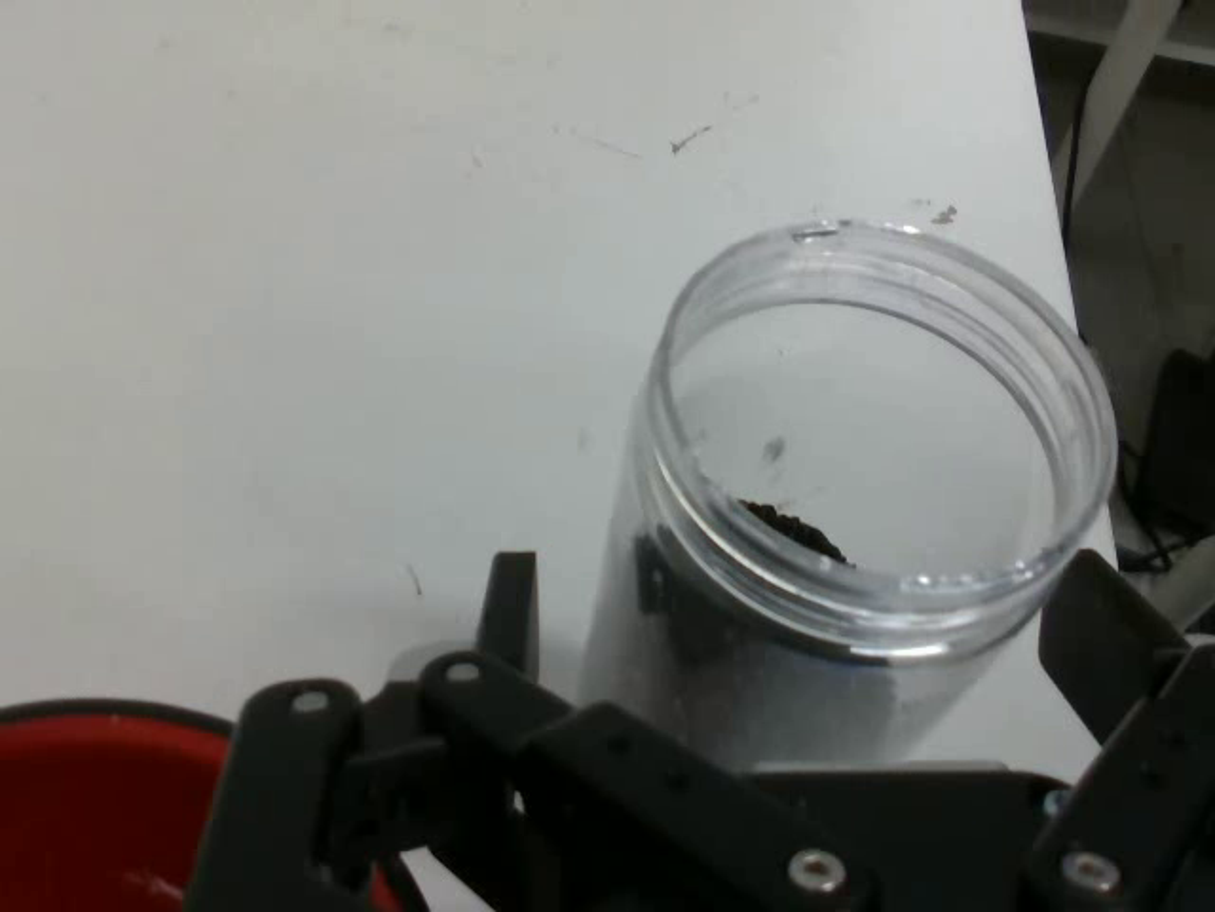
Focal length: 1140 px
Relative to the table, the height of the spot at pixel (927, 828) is 18.4cm.
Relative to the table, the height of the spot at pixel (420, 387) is 0.0cm.
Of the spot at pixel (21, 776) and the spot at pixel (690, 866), the spot at pixel (690, 866) is higher.
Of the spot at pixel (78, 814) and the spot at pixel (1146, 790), the spot at pixel (1146, 790) is higher.
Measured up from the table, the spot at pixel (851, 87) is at 0.0cm.
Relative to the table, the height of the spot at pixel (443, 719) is 16.3cm.
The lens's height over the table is 29.2cm.
